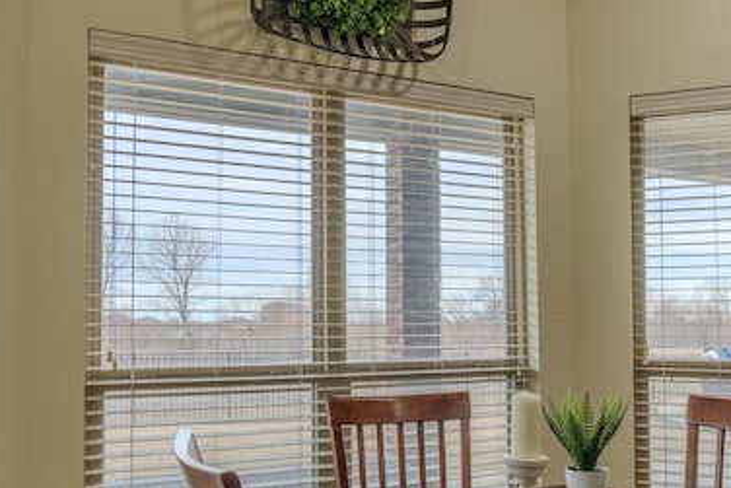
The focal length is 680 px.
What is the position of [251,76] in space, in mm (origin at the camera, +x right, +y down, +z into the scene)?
(-383, -560, 2375)

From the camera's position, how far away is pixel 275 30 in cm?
235

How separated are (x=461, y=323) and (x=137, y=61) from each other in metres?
1.48

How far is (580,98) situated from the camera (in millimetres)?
2882

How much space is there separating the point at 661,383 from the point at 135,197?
2.10 metres

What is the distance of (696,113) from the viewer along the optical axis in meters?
2.70

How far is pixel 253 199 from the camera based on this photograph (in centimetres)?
238

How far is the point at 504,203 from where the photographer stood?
2.82m

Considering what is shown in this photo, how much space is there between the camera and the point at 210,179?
2.32 metres

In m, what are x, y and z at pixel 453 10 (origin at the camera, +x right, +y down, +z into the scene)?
(0.35, -0.90, 2.73)

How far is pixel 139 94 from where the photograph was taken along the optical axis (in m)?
2.25

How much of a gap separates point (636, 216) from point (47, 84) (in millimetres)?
2173

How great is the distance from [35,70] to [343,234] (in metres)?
1.09

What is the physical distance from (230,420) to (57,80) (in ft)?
3.88

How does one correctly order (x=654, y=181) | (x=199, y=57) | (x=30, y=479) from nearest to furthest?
(x=30, y=479)
(x=199, y=57)
(x=654, y=181)

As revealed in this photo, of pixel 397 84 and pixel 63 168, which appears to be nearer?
pixel 63 168

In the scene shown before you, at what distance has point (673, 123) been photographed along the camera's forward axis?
2740 millimetres

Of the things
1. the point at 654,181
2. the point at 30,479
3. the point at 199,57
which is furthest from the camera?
the point at 654,181

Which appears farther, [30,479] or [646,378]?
[646,378]

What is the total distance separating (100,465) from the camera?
2064mm

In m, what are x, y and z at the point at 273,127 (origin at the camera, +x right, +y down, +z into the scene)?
(-0.32, -0.40, 2.43)

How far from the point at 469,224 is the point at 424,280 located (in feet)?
1.01

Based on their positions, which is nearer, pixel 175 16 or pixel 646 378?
pixel 175 16
